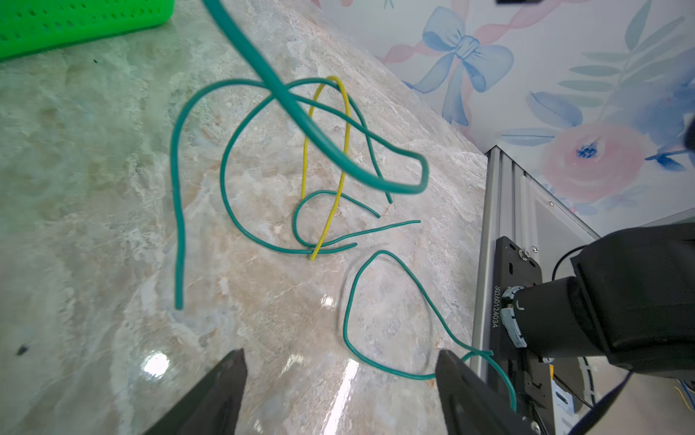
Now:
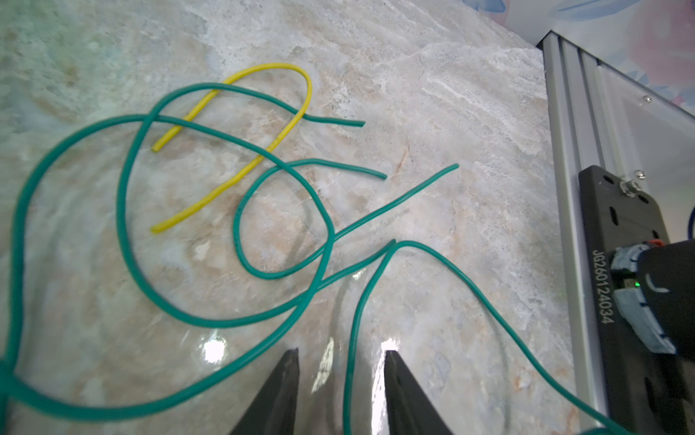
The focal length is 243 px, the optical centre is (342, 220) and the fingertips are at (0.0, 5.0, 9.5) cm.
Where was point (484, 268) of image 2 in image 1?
[427, 279]
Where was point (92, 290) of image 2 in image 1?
[225, 235]
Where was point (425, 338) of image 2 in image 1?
[388, 306]
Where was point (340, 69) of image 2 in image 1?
[360, 144]
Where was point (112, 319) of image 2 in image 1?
[233, 251]
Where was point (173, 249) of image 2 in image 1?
[264, 225]
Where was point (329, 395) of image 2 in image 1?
[335, 319]
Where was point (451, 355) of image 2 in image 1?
[402, 319]
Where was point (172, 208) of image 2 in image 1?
[264, 203]
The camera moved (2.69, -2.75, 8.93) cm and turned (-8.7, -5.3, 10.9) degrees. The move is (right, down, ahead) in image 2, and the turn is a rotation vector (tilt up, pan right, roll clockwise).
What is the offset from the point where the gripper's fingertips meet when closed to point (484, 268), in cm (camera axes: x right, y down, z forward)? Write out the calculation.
Same point in image 1: (427, 279)
Lens distortion: small, but non-square pixels can throw off triangulation
Depth by eye ≈ 14.2 cm
Right of the camera ≈ 8.3 cm
Down from the camera ≈ 2.6 cm
From the fingertips = (right, down, depth) − fingertips = (8.3, 2.6, 14.2) − (0.0, 5.0, 9.5) = (8.3, -2.4, 4.7) cm
Between the fingers? no
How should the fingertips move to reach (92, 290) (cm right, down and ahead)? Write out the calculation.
Same point in image 1: (225, 235)
Lens distortion: small
With the camera's turn undone = (225, 235) rotated by (8.7, 5.3, -10.9) degrees = (253, 217)
Disparity in x = 253 − 92 = 161 px
Pixels from centre = 253 − 342 = -89 px
Depth = (focal length × move right − pixels from centre × move ahead) / disparity = (243 × 2.69 − (-89) × 8.93) / 161 = (653.67 − (-794.77)) / 161 = 1448.44 / 161 = 9.0 cm
Right of the camera ≈ -9.3 cm
Down from the camera ≈ 2.4 cm
From the fingertips = (right, down, depth) − fingertips = (-9.3, 2.4, 9.0) − (0.0, 5.0, 9.5) = (-9.3, -2.6, -0.5) cm
Between the fingers? no
